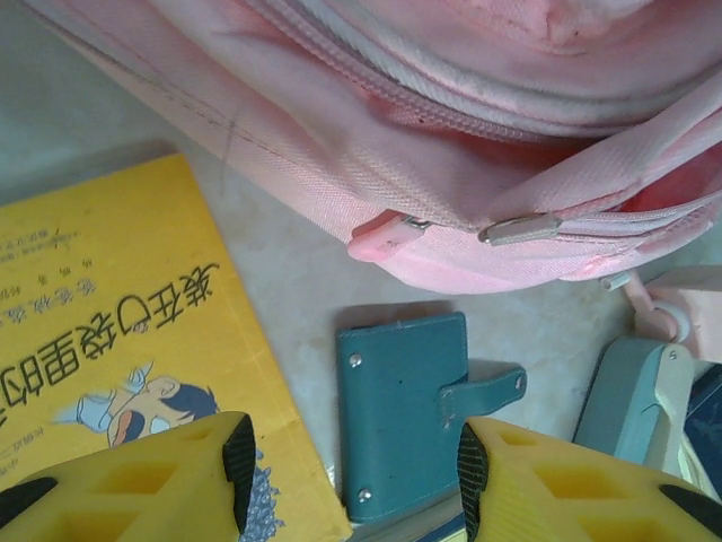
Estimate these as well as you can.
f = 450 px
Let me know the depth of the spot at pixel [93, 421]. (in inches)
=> About 7.1 inches.
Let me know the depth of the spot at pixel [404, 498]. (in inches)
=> About 9.6 inches.
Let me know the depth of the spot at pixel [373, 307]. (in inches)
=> About 9.9 inches.
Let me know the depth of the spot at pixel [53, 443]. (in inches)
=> About 6.9 inches.
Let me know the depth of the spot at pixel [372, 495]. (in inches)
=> About 9.3 inches.
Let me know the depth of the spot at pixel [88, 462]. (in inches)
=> About 2.7 inches.
